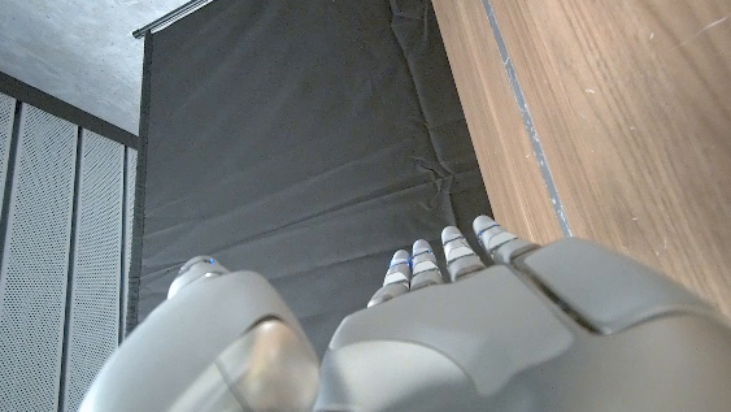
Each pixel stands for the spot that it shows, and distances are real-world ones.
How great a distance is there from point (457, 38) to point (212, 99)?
0.622 metres

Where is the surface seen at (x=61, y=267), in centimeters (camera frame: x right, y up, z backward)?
(-116.1, -21.7, -114.9)

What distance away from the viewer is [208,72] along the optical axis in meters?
0.812

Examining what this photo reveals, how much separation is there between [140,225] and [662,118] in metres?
0.915

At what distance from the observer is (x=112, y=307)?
4.061 feet

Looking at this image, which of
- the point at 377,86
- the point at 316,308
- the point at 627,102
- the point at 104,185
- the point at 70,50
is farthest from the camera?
the point at 104,185

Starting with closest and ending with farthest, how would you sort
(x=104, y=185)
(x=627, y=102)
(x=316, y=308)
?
(x=627, y=102), (x=316, y=308), (x=104, y=185)

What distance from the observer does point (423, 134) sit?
1.940 ft

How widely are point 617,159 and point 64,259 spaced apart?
1.660m

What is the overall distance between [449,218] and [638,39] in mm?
402

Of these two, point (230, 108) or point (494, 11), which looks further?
point (230, 108)

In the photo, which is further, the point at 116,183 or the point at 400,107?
the point at 116,183

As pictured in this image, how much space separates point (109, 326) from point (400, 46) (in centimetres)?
148.2

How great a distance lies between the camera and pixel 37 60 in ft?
3.601

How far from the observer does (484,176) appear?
0.515 meters

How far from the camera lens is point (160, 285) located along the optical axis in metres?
0.662

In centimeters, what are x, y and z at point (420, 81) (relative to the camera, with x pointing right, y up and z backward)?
(11.9, 24.6, -62.6)

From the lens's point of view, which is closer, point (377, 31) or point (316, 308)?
point (316, 308)

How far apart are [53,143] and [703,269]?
5.832 feet

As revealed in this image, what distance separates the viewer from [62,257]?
1.157 m

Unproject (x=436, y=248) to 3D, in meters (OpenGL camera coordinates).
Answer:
(0.132, -0.073, -0.525)

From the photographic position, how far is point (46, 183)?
1161 mm

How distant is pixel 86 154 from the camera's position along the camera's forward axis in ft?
4.230
